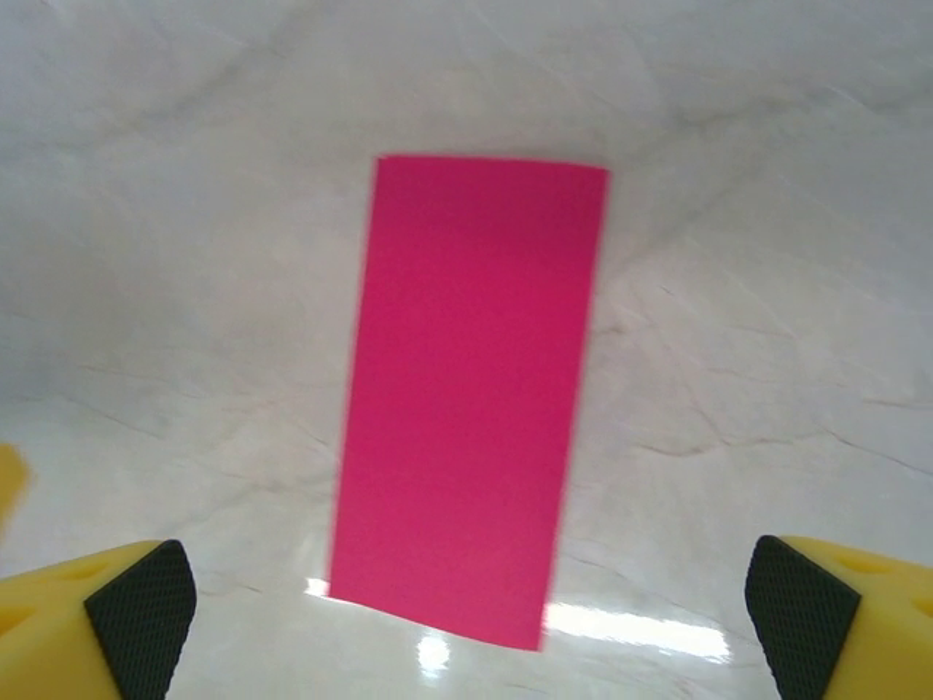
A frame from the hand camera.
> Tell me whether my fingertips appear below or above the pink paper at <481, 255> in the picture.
below
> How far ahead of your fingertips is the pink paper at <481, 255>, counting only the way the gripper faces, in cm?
15.7 cm
